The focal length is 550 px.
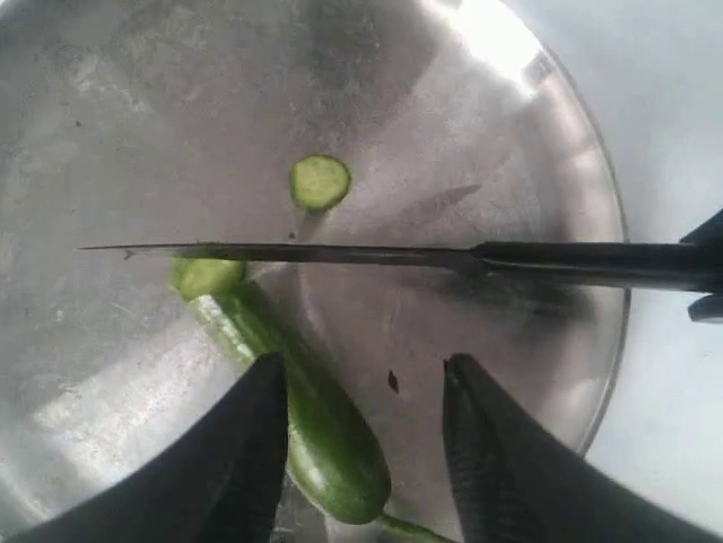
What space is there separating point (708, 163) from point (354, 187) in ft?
0.556

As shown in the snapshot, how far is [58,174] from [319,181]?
0.093 meters

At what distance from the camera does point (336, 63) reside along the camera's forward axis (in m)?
0.225

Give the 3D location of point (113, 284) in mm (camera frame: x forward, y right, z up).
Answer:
(196, -86, -13)

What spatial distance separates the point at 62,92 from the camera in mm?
204

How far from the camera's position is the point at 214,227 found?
20.5 cm

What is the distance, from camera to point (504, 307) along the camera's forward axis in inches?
8.71

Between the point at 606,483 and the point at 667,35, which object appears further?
the point at 667,35

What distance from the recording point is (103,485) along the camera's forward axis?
7.38 inches

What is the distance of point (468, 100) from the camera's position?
0.752ft

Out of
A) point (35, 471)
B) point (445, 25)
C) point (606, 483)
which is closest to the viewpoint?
point (606, 483)

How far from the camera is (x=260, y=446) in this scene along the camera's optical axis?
0.299 feet

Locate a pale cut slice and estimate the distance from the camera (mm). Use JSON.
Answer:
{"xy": [320, 180], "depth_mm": 210}

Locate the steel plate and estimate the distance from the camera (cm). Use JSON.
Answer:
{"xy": [531, 125], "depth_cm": 22.9}

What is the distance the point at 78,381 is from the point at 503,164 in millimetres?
177

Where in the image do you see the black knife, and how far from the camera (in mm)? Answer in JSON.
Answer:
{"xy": [306, 253], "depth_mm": 209}

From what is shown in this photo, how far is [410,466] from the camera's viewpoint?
21.0 cm

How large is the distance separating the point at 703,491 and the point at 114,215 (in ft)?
0.845

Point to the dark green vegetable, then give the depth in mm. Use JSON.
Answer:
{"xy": [322, 424], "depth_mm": 173}

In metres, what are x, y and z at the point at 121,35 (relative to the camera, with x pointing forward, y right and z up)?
(0.211, -0.089, 0.079)

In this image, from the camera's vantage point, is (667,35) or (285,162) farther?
(667,35)
